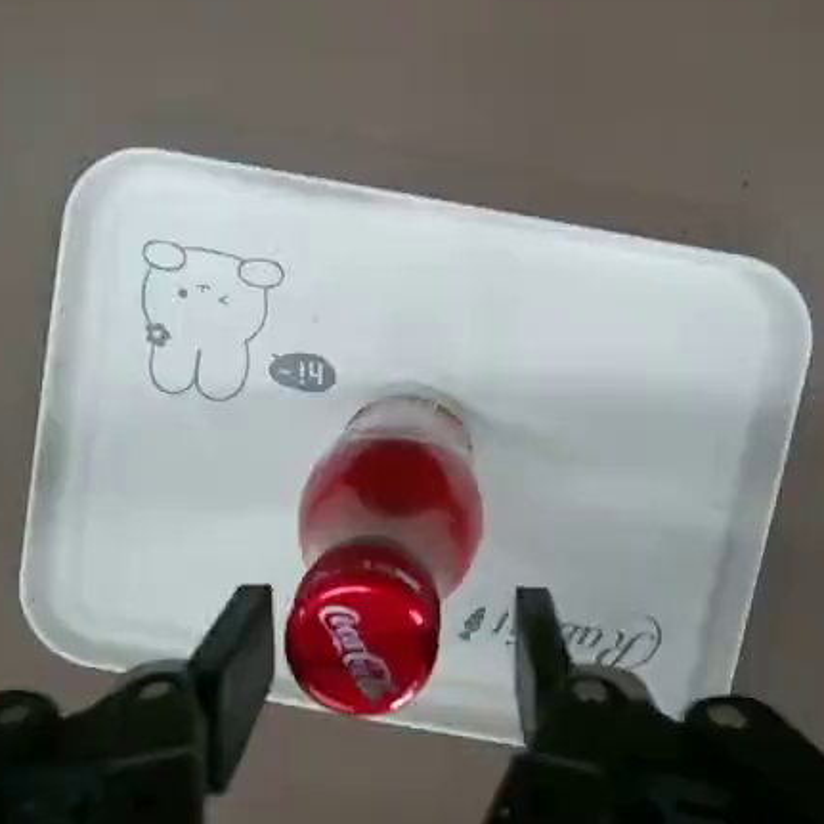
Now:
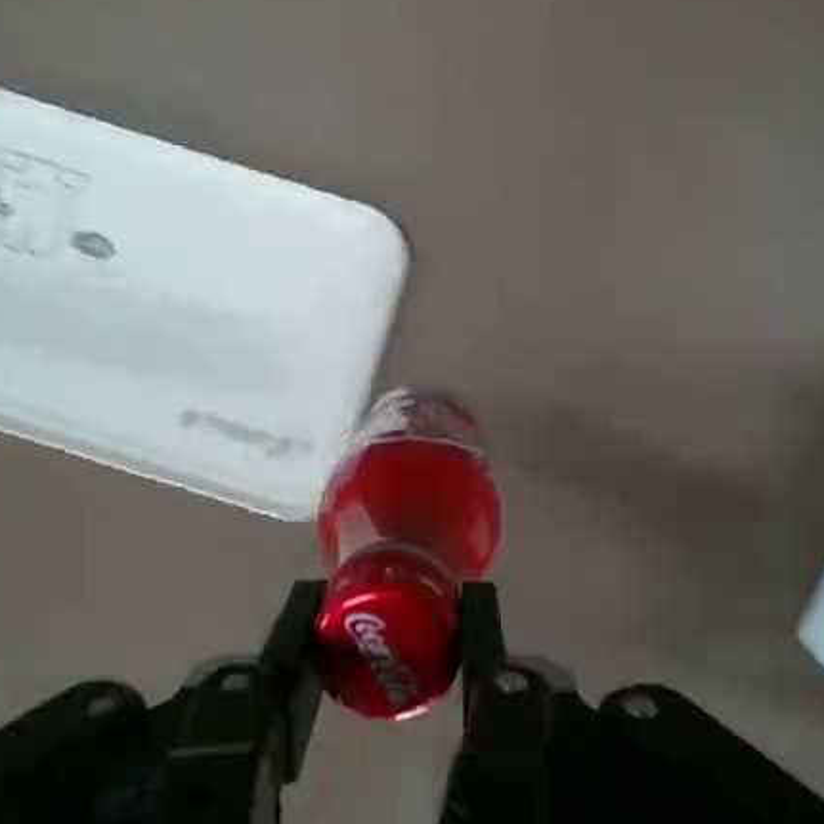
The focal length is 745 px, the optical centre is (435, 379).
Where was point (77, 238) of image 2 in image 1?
[274, 364]
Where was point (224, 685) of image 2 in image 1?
on the gripper
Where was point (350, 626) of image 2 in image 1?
moved
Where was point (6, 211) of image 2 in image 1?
[160, 336]
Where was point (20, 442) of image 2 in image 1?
hidden
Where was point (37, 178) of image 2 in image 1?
[205, 279]
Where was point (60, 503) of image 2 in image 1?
[268, 777]
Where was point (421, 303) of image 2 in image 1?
[821, 395]
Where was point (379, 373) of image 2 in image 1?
[763, 512]
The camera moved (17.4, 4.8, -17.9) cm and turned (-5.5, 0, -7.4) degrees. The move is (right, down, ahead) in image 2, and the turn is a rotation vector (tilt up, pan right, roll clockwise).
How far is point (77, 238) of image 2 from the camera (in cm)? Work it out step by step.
In image 1: (274, 364)
Lens distortion: small
Corrected for the turn = (274, 364) rotated by (5.5, 0, 7.4) degrees = (281, 271)
Disparity in x = 281 − 77 = 204 px
Pixels from centre = 281 − 435 = -154 px
Depth = (focal length × move right − pixels from centre × move ahead) / disparity = (745 × 17.4 − (-154) × (-17.9)) / 204 = (12963 − 2756.6) / 204 = 10206.4 / 204 = 50.0 cm
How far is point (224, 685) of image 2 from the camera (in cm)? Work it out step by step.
In image 1: it moves with the camera, so can't triangulate
Depth ≈ 10.7 cm
